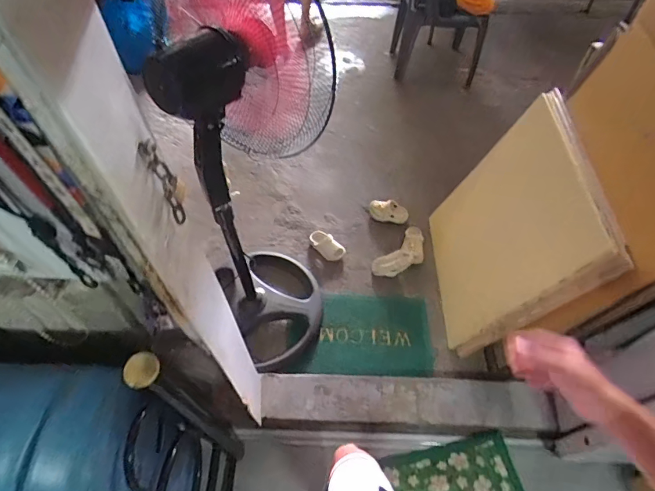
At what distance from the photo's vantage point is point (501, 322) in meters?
1.253

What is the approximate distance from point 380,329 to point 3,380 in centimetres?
114.5

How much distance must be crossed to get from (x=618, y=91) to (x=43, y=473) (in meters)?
1.540

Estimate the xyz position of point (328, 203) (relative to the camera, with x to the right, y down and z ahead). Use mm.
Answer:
(4, -198, 1961)

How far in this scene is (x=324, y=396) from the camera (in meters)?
1.332

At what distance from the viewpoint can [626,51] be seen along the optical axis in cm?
106.3

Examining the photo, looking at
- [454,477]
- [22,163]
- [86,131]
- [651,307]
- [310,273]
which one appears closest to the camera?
[86,131]

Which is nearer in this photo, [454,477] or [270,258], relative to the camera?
[454,477]

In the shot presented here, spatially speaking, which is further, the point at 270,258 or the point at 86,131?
the point at 270,258

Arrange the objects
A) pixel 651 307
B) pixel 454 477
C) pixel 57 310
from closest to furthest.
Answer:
1. pixel 57 310
2. pixel 651 307
3. pixel 454 477

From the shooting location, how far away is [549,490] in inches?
49.41

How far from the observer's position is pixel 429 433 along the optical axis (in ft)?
4.334

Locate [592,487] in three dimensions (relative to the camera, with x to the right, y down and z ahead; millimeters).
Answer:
(775, 709, 1217)

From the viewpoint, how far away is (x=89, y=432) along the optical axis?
61.5 centimetres

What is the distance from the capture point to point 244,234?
1759 mm

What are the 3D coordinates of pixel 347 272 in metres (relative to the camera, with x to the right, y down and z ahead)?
(0.080, 0.108, 1.667)

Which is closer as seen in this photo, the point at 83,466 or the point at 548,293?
the point at 83,466

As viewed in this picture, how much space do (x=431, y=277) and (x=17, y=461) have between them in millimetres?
1420

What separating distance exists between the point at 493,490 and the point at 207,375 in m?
0.926

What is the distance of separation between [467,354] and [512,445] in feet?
0.977

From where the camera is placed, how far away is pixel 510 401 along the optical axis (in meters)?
1.307

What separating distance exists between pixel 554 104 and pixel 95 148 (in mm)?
1303

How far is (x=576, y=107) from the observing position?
1251mm
